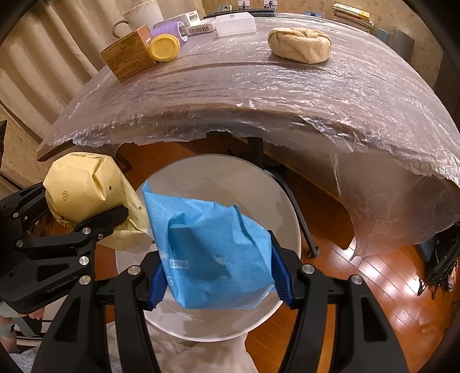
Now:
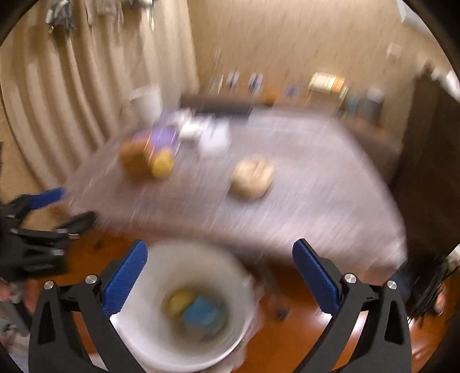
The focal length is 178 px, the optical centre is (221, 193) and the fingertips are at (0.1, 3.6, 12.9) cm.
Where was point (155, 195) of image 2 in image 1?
[155, 77]
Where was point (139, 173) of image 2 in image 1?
[132, 68]
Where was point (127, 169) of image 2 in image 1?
[116, 70]
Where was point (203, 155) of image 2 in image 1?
[222, 33]
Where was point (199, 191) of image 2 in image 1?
[223, 59]
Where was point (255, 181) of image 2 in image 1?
[313, 37]
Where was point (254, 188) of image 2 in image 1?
[314, 43]
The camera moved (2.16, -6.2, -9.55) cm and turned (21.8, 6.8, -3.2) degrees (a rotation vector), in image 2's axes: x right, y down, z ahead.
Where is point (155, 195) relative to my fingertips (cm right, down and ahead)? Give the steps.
Same point in image 1: (155, 77)
Lens distortion: too large to triangulate
Depth ≈ 25.8 cm
Right of the camera ≈ -10.1 cm
Down from the camera ≈ 0.3 cm
From the fingertips = (right, down, depth) - fingertips = (-10.1, 0.3, 25.8) - (0.1, 3.6, 12.9) = (-10.2, -3.3, 12.9) cm
Would closing now pinch that exact spot? no
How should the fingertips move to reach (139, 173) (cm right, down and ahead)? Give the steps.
Same point in image 1: (132, 68)
Lens distortion: too large to triangulate
Depth ≈ 29.4 cm
Right of the camera ≈ -14.9 cm
Down from the camera ≈ -3.6 cm
From the fingertips = (right, down, depth) - fingertips = (-14.9, -3.6, 29.4) - (0.1, 3.6, 12.9) = (-15.0, -7.2, 16.5) cm
Would closing now pinch that exact spot? no
